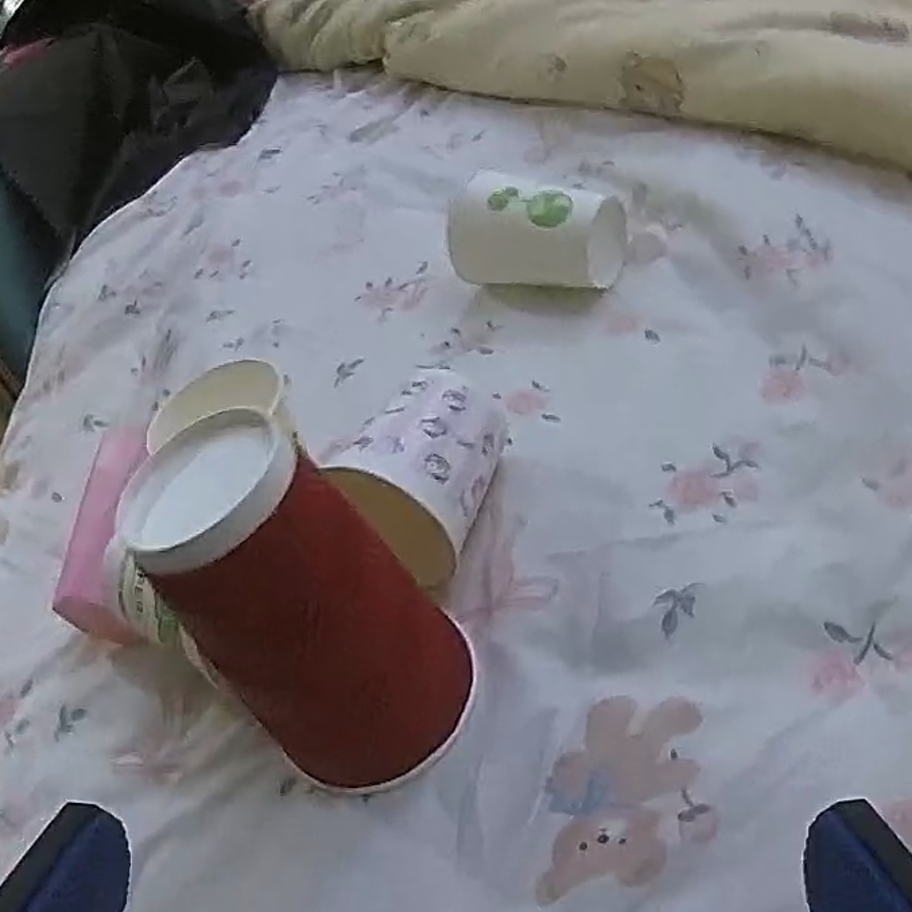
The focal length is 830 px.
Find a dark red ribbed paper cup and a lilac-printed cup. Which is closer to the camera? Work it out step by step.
Dark red ribbed paper cup: at (270, 569), depth ≈ 23.3 cm
Lilac-printed cup: at (419, 472), depth ≈ 31.1 cm
Compare the depths: 23.3 < 31.1
Answer: dark red ribbed paper cup
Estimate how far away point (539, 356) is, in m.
0.415
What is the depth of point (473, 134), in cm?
59.7
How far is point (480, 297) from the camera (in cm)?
46.8
